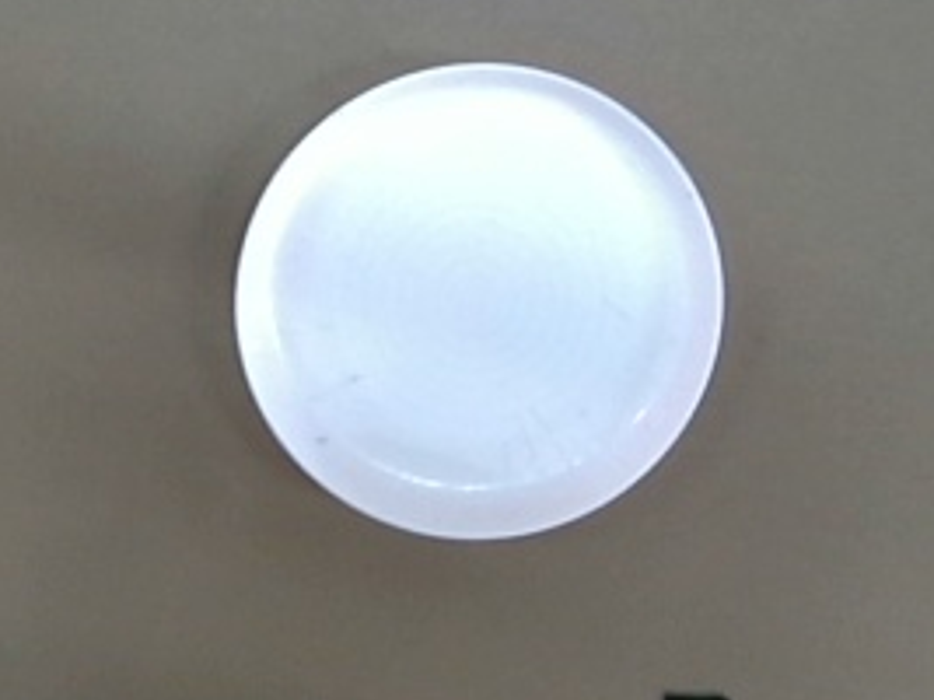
The physical width of the white plate comes out to 7.4 inches.
The white plate has a depth from the camera of 20.9 inches.
